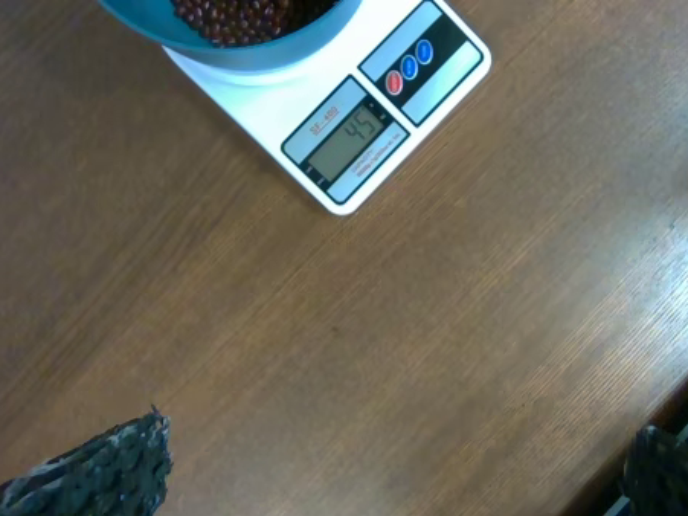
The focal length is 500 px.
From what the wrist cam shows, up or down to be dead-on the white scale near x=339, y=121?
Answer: Up
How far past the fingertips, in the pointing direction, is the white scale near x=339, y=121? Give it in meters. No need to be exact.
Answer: 0.27 m
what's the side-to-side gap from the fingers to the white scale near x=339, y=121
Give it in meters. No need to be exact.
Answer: Left 0.04 m
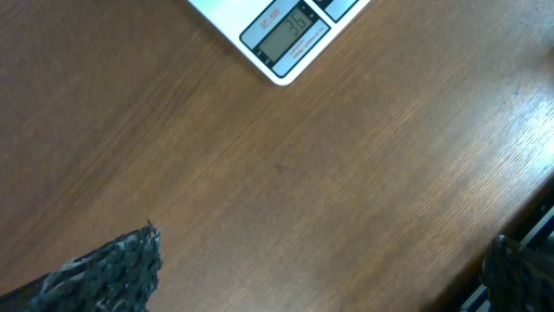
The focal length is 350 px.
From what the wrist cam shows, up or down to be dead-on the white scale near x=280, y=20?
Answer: Up
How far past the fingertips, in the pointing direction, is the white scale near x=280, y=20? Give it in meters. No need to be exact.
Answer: 0.27 m
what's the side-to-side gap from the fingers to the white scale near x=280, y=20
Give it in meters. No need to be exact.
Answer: Left 0.04 m
